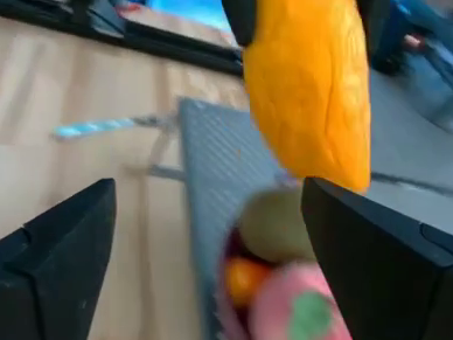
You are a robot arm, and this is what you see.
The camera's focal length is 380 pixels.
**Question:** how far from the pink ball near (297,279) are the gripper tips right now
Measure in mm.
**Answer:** 118 mm

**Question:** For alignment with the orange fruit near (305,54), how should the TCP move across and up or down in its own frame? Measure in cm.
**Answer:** Right: 3.8 cm, up: 3.2 cm

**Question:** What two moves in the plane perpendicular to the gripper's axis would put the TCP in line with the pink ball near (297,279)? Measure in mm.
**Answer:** Right: 49 mm, down: 86 mm

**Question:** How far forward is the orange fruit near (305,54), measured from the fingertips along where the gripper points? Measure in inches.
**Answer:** 2.2 in

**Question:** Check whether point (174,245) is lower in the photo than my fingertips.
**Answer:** Yes

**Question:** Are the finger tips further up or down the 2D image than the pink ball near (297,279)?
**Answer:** Up

